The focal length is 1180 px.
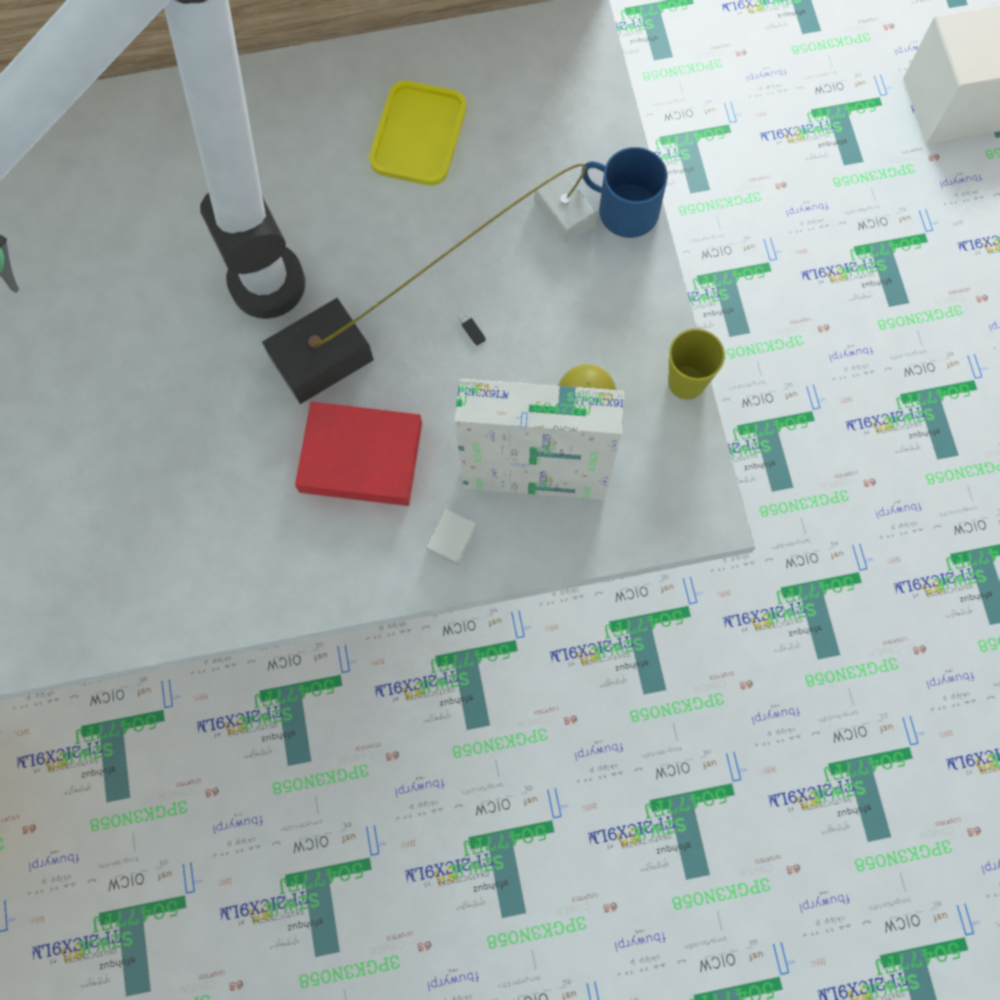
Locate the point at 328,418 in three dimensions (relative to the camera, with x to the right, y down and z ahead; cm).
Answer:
(-23.9, -11.4, 165.2)

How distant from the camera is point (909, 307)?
106.22 inches

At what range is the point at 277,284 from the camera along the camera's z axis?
1.701 metres

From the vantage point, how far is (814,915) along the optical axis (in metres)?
2.334

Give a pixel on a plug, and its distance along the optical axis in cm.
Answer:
(472, 329), 172.0 cm

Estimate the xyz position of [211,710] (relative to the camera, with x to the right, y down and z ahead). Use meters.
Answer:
(-0.599, 0.437, 2.461)

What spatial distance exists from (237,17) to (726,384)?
132.6 centimetres

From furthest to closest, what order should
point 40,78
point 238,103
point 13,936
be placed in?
point 13,936, point 238,103, point 40,78

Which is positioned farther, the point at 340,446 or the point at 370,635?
the point at 370,635

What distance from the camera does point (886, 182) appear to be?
278.9 centimetres

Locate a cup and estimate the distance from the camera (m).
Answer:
(694, 362), 1.691 m

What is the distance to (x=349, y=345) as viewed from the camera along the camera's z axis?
5.444 feet

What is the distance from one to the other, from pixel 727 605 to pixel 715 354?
0.992 meters

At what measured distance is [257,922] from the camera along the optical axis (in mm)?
2343

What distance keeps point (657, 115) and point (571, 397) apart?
5.505ft

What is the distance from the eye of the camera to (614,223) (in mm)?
1742

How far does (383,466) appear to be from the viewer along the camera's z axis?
1.631 m

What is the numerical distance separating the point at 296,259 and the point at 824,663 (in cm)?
140.9

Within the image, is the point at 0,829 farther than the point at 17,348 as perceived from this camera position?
Yes
